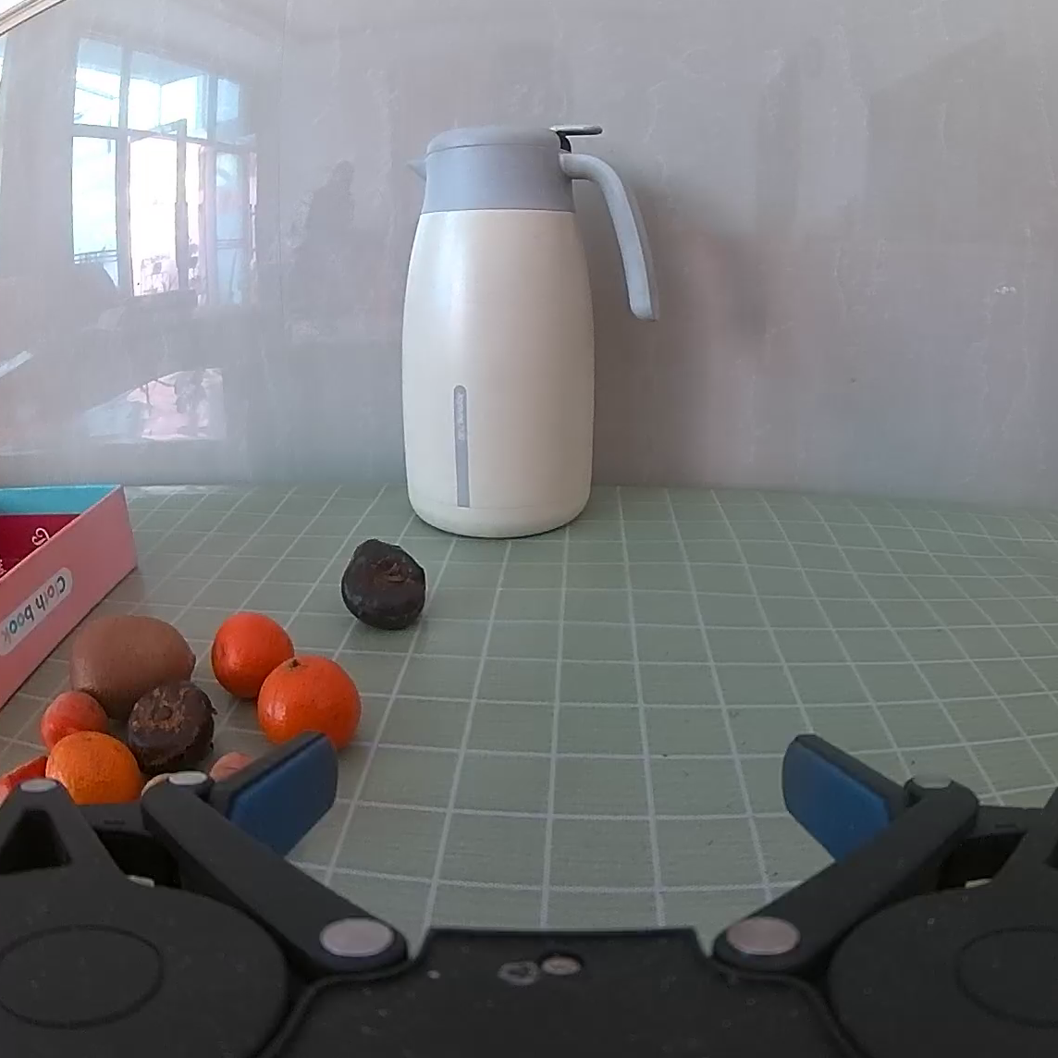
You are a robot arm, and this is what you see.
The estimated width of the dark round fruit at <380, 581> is 45 mm.
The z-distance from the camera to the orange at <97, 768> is 204 mm.
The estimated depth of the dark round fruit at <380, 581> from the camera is 351 mm.
